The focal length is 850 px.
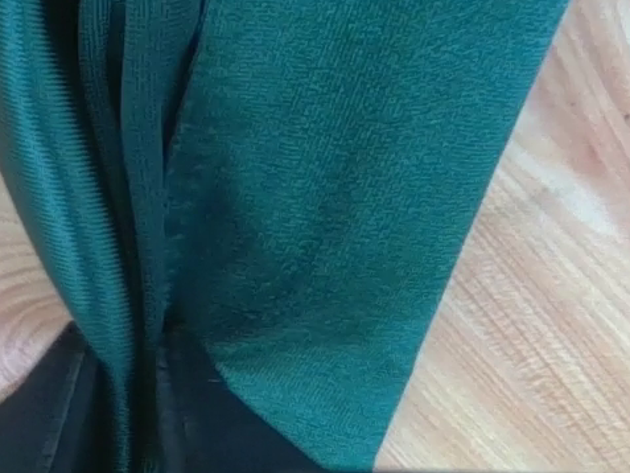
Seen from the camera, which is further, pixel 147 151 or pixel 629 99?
pixel 629 99

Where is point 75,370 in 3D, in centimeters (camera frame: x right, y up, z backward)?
(-3.2, -1.8, -11.2)

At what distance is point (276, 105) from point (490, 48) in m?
0.034

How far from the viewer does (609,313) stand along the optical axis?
0.175 metres

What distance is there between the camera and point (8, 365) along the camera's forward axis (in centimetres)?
14.8

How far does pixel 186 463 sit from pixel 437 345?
9.2cm

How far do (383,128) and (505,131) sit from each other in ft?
0.067

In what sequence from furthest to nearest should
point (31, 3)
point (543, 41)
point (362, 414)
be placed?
point (362, 414) > point (543, 41) > point (31, 3)

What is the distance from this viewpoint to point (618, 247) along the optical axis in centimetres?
16.8

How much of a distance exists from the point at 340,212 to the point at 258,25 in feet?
0.112

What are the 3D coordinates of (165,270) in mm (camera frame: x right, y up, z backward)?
(-24, -5, -137)

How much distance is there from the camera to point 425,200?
15.1cm

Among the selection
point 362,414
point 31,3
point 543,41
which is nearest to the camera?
point 31,3

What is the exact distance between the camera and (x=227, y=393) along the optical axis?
4.21 inches

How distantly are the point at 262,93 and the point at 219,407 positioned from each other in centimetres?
5.6

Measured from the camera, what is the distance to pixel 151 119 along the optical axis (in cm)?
12.8

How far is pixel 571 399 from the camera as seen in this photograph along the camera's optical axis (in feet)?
0.598

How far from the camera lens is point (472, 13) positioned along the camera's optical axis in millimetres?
139

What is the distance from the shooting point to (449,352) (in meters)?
0.170

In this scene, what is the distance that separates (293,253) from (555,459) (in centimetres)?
7.9

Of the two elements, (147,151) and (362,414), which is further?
(362,414)

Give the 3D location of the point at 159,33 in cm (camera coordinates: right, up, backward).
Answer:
(-2.3, 3.0, -12.6)

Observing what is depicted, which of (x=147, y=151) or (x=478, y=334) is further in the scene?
(x=478, y=334)
